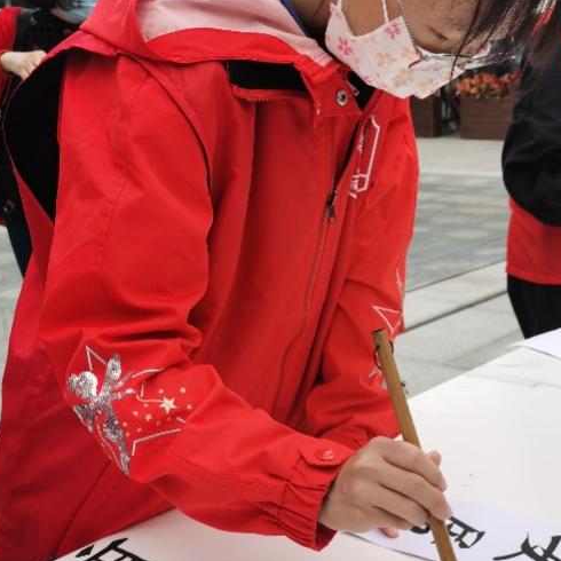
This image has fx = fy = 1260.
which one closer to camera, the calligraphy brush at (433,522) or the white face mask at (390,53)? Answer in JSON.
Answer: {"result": "calligraphy brush"}
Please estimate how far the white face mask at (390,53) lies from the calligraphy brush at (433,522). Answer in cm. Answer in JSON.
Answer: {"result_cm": 42.6}
